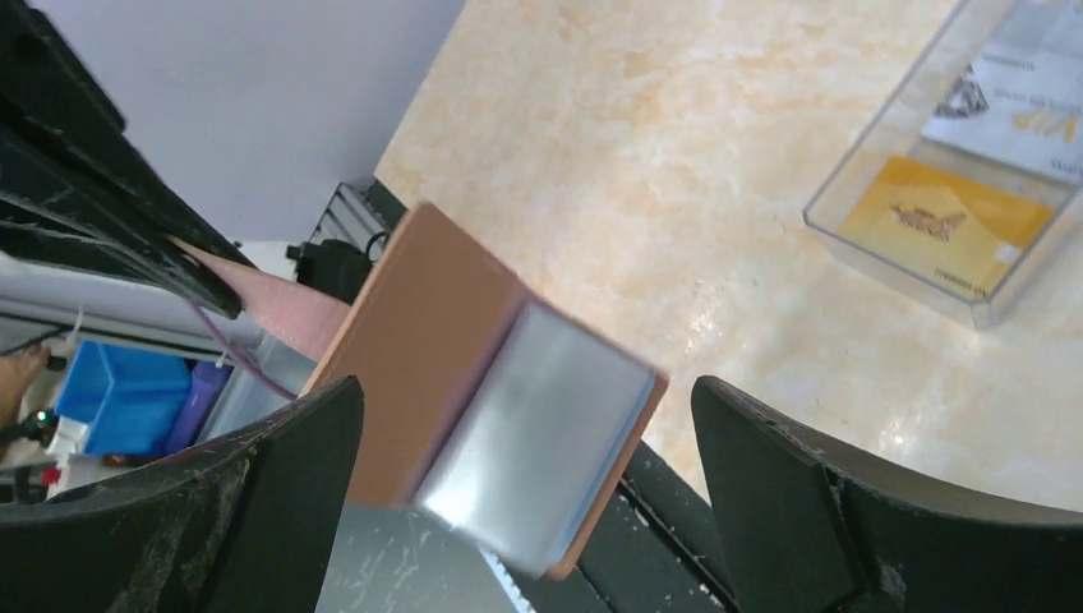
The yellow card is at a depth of 283 millimetres.
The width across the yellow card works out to 55 millimetres.
